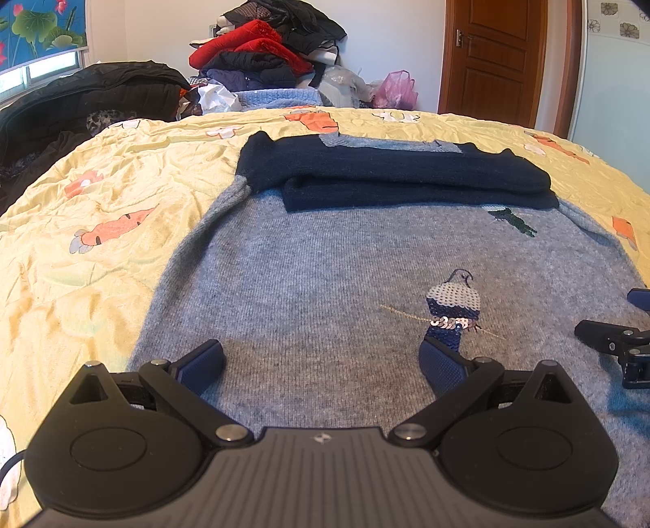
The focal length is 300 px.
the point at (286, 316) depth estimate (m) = 0.16
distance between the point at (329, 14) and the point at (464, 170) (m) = 2.23
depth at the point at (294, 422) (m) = 0.12
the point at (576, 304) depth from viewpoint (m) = 0.16
